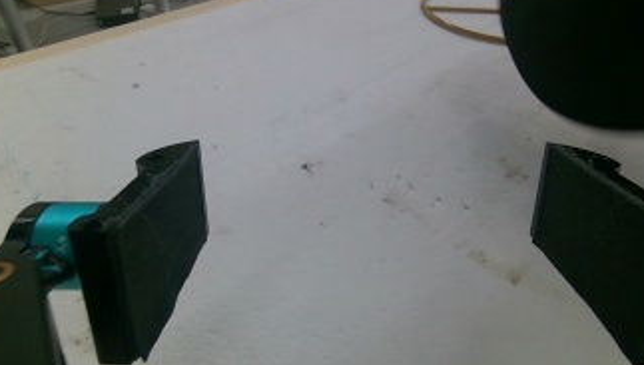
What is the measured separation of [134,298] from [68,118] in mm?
253

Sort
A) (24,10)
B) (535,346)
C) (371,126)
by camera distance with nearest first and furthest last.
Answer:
(535,346) → (371,126) → (24,10)

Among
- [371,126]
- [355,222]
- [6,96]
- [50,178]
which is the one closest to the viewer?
[355,222]

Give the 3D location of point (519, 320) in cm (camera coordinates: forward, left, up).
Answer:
(17.7, -8.0, -5.6)

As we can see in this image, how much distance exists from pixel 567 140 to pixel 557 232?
0.664 ft

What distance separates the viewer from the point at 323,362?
0.538ft

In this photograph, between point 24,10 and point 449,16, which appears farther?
point 24,10

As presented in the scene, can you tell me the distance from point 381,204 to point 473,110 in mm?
115

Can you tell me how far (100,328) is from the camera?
76mm

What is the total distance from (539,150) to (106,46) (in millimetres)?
344

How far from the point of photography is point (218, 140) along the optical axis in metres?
0.26

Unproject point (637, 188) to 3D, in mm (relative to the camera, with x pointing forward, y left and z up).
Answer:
(79, -59, -1)

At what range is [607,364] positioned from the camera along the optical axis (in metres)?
0.16

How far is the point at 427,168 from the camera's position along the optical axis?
0.807ft

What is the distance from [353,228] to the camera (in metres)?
0.21

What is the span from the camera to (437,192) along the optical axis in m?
0.23

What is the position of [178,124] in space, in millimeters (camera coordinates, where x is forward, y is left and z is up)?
(277, 92, 37)

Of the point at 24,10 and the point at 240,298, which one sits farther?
the point at 24,10

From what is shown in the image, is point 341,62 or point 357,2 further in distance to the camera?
point 357,2

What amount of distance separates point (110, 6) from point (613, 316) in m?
2.38

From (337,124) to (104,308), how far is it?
0.22 meters

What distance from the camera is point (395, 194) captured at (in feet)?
0.76

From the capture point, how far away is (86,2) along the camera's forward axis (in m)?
2.22
